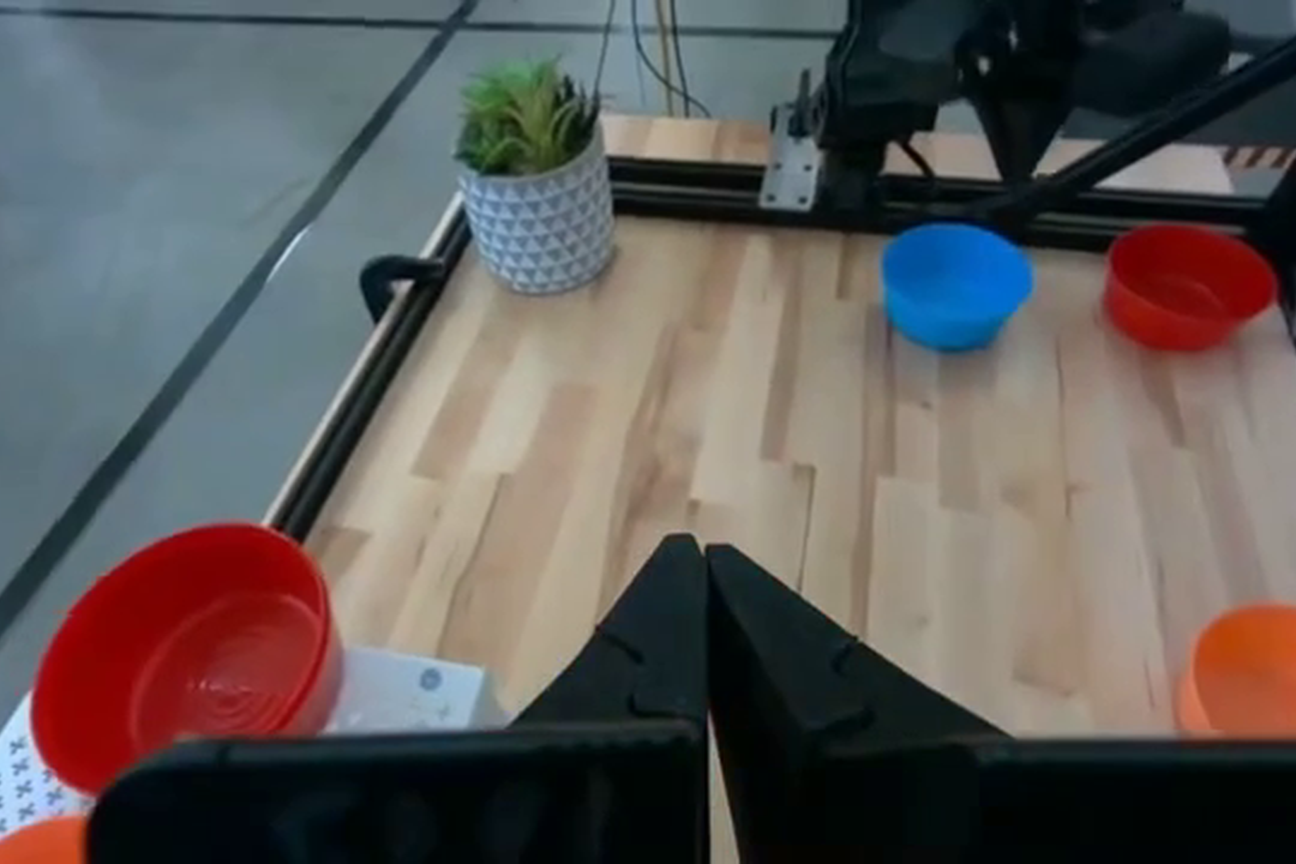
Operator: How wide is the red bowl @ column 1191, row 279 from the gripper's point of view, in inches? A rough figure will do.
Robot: 5 inches
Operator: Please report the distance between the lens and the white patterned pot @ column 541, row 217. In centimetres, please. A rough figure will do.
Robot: 65 centimetres
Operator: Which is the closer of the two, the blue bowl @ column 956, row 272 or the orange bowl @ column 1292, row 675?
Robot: the orange bowl
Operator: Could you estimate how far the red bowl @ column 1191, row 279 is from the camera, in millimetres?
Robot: 654 millimetres
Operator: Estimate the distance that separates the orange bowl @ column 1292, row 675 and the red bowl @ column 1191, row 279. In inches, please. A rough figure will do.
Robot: 14 inches
